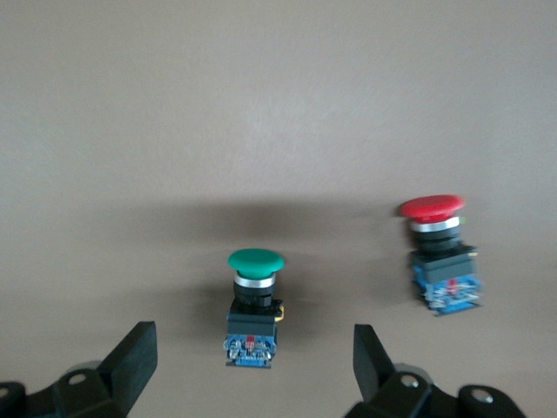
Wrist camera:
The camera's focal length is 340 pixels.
the surface at (365, 201) depth (from camera) = 24.7 centimetres
depth to the surface at (177, 181) = 24.7 centimetres
the surface at (452, 33) depth (from camera) = 23.3 centimetres
the surface at (419, 28) camera distance = 23.3 centimetres
camera depth of the surface at (97, 124) = 24.2 centimetres
